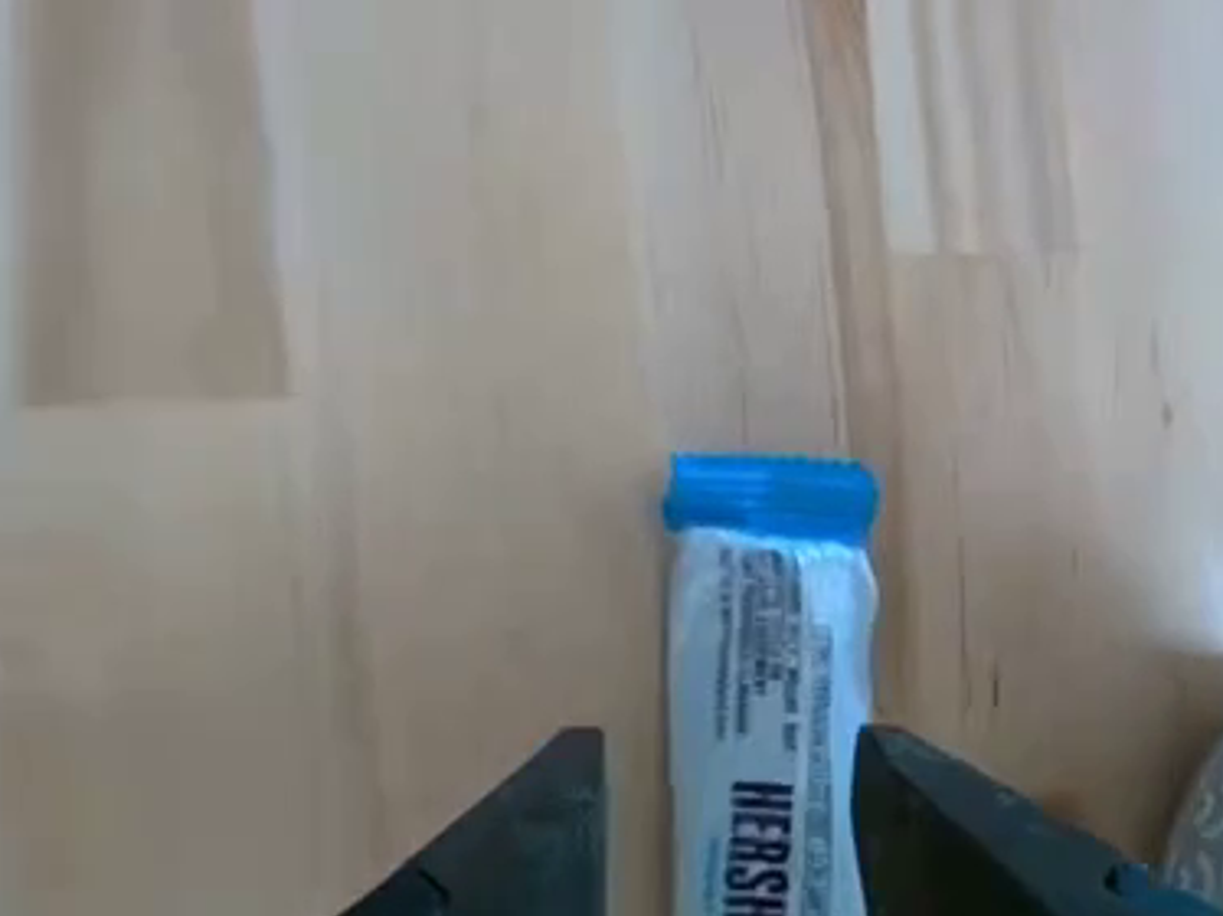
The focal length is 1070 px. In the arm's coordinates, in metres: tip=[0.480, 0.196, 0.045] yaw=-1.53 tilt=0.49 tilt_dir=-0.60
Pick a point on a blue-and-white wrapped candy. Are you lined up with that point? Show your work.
Blue-and-white wrapped candy: at (770, 770)
Spot straight below the gripper: (614, 722)
Gap right in the picture ≈ 0.018 m
Gap up in the picture ≈ -0.005 m
Picture right, in the arm's axes = (cos(yaw), sin(yaw)) = (cos(-1.53), sin(-1.53)) = (0.041, -0.999)
Picture up, in the arm's axes = (-sin(yaw), cos(yaw)) = (0.999, 0.041)
Move = gap right · picture right + gap up · picture up = 0.018 · (0.041, -0.999) + (-0.005) · (0.999, 0.041) = (-0.004, -0.018) m
Target = tip + move = (0.480, 0.196) + (-0.004, -0.018) = (0.476, 0.178) m
Distance to move = √((-0.004)² + (-0.018)²) = 0.018 m
Lined up (within 0.02 m)? 0.018 < 0.02, so yes
